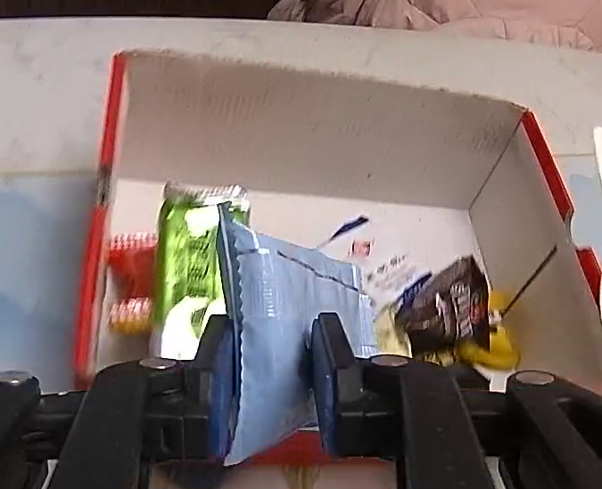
* **red-and-white box pixel:** x=542, y=182
* **3D dist the point at x=538, y=28 to the point at x=124, y=319 (centimetres):** 71
